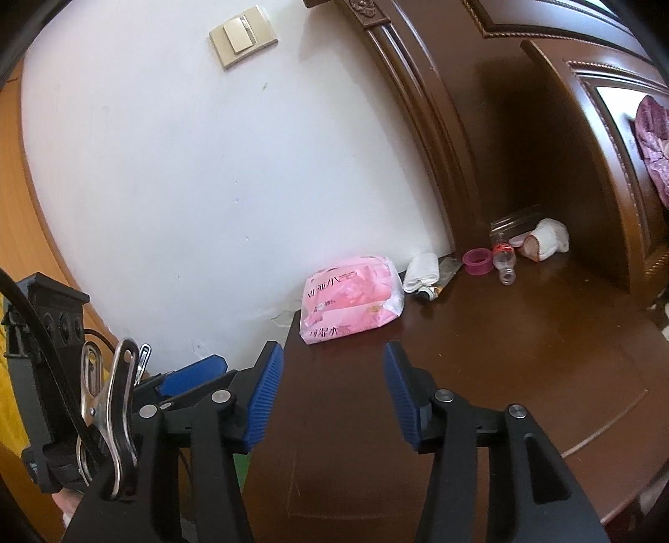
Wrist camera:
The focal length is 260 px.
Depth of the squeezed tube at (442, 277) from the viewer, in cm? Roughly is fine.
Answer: About 32 cm
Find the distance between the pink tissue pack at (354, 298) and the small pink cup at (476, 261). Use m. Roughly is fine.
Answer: About 0.18 m
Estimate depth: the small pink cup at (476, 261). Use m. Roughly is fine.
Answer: About 0.32 m
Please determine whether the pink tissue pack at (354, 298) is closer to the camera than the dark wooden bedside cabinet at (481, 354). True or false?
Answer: False
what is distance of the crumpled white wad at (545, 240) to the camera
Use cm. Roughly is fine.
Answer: About 24 cm
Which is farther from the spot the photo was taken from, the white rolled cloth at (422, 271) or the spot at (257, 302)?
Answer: The spot at (257, 302)
